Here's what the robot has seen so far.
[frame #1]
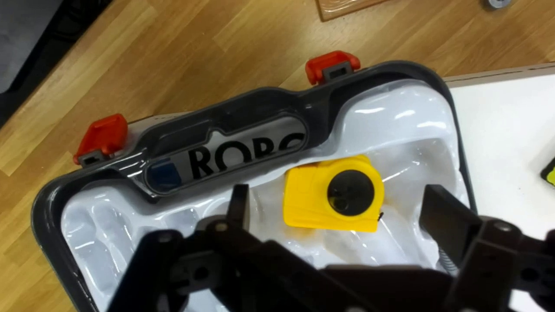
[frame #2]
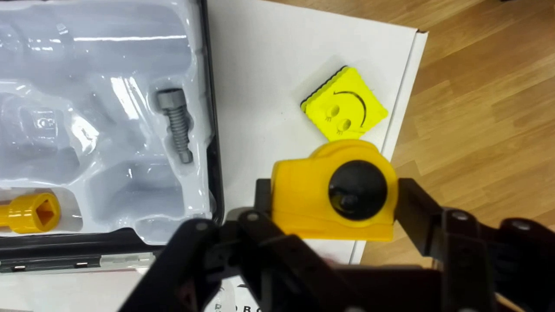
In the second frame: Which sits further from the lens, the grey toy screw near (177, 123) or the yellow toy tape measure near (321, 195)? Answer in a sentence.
My answer is the grey toy screw.
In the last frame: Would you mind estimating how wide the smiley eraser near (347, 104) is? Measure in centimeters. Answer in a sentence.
That'd be about 5.0cm.
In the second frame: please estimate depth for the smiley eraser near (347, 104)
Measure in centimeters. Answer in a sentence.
The camera is 25.0cm from the smiley eraser near (347, 104).
